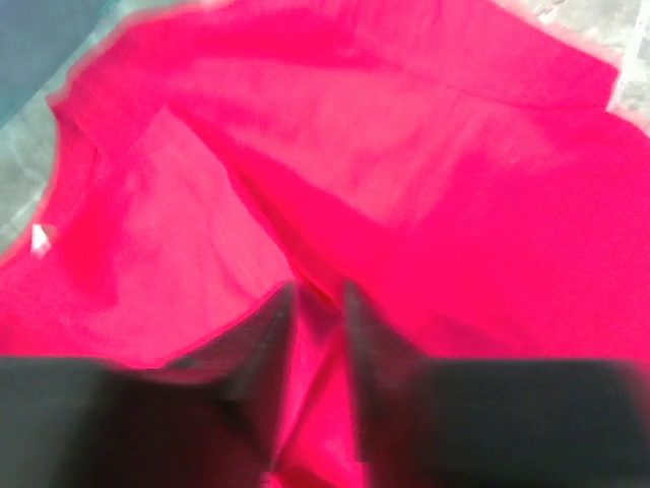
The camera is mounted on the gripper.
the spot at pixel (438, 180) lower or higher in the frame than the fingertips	higher
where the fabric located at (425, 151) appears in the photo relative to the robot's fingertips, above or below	above
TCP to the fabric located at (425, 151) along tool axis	9.5cm
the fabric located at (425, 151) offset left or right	right 5.4cm
